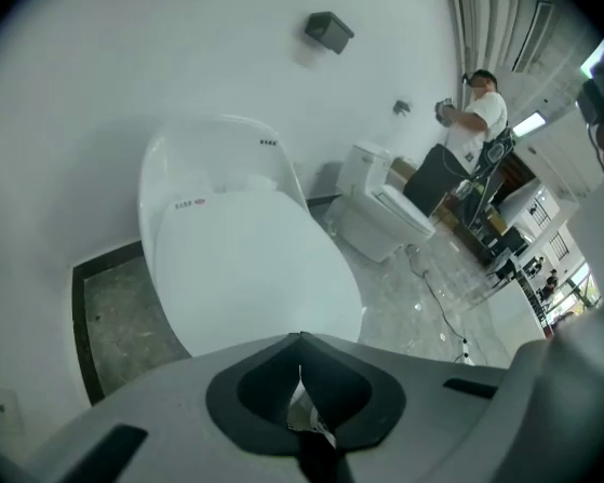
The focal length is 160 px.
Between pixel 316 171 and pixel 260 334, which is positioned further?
pixel 316 171

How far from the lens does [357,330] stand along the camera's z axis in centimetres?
26.7

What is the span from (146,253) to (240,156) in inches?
12.40

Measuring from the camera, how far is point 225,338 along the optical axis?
191mm

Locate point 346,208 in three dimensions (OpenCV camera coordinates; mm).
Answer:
(311, -237, 1128)

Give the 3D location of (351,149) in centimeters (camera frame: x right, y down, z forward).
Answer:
(30.7, -56.9, 93.0)

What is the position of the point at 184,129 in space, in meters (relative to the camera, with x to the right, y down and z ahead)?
(-0.250, -0.249, 0.270)

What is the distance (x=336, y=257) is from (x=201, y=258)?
28.3 centimetres

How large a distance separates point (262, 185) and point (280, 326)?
1.210ft

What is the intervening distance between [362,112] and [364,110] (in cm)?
2.5

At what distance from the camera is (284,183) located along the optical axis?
473mm

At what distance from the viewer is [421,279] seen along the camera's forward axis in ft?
4.20

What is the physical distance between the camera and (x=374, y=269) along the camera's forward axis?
1125 millimetres

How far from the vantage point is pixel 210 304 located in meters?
0.21

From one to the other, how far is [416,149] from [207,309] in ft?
10.95

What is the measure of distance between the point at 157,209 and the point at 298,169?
87.1 cm

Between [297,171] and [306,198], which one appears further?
[306,198]

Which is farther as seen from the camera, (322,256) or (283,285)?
(322,256)

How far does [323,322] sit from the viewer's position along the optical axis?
10.28 inches

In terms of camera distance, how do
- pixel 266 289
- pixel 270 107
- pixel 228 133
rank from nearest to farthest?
pixel 266 289 → pixel 228 133 → pixel 270 107

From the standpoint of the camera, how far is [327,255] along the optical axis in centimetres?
37.3

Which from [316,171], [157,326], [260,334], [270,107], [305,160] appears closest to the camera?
[260,334]

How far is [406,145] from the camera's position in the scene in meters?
1.88
